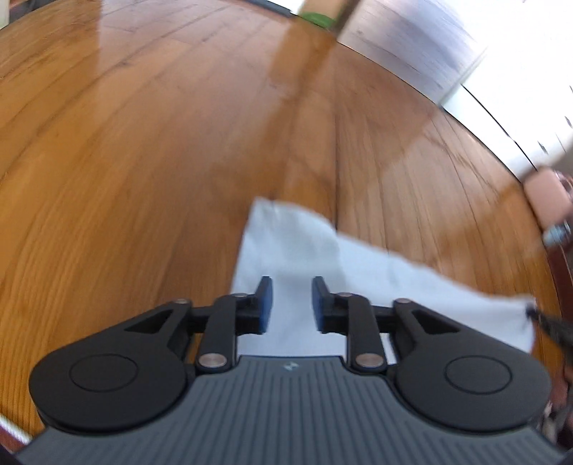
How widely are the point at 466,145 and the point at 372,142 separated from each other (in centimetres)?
54.3

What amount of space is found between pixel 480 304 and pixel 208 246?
13.74 inches

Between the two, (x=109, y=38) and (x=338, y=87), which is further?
(x=338, y=87)

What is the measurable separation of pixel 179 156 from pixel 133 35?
1.044 ft

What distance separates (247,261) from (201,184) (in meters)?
0.080

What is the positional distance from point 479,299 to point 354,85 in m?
0.463

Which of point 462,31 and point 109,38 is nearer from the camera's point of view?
point 109,38

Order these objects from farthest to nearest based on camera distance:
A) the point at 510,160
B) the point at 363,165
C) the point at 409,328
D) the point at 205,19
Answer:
the point at 510,160 > the point at 205,19 > the point at 363,165 > the point at 409,328

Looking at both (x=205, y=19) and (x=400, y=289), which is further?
(x=205, y=19)

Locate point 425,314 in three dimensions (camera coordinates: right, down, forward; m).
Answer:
(0.048, 0.032, 0.086)

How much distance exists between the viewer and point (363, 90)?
1.651 ft

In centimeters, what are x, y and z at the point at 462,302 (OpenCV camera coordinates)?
(21.4, 9.5, 28.0)

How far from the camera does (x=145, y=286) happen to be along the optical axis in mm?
161

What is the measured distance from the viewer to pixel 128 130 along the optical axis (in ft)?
0.708

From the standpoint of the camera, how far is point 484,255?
0.383 m

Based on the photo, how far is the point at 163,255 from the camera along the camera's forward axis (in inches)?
6.98

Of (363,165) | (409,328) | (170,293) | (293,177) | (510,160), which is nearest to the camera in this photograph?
(409,328)

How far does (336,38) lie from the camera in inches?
27.65

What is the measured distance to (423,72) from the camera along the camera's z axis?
72.2 centimetres

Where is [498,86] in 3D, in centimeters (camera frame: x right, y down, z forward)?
(75.9, -51.6, 66.0)

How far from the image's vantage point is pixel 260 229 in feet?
0.726

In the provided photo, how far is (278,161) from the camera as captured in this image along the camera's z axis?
0.277 m

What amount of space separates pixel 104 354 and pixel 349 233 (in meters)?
0.239
